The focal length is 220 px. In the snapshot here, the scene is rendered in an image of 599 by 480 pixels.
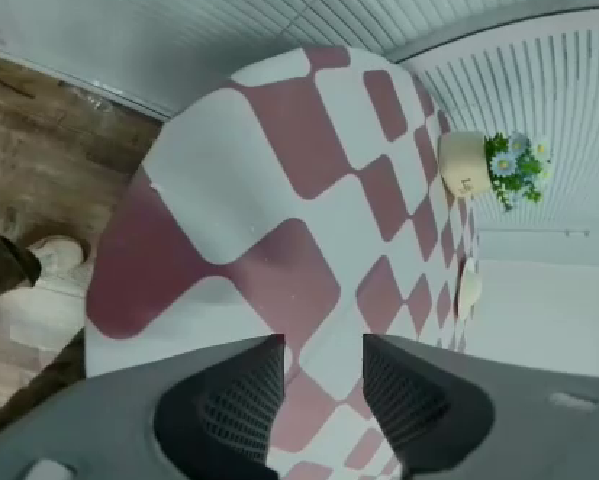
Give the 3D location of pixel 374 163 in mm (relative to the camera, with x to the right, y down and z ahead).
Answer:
(74, -78, 202)

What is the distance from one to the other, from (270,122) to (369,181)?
108mm

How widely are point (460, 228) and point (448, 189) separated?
4.58 inches

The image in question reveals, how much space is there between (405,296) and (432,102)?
1.122 feet

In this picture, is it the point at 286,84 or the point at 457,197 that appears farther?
the point at 457,197

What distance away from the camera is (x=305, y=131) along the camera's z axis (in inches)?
6.00

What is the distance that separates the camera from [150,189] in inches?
3.98

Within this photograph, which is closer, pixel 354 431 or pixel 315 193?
pixel 315 193

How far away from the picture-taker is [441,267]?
32.4 centimetres

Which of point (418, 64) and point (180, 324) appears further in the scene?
point (418, 64)

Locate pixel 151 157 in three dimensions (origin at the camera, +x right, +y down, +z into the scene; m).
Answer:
(-0.077, -0.042, 0.100)

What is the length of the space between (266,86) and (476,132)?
0.347 metres

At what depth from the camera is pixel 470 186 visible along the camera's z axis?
0.299 meters

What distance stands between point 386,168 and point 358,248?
0.316 feet

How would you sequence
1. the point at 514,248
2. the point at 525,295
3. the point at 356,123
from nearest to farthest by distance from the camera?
the point at 356,123 < the point at 514,248 < the point at 525,295

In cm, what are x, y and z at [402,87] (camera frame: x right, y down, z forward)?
(13.4, -20.8, 23.7)

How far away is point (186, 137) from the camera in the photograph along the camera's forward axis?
0.358 feet

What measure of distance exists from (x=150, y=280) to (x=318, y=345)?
0.419 feet

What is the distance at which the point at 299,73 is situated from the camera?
14.6 centimetres

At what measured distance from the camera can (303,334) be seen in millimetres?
158

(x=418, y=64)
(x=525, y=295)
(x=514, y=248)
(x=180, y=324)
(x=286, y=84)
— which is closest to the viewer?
(x=180, y=324)

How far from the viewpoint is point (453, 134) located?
29.7 centimetres

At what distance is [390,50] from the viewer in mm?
277
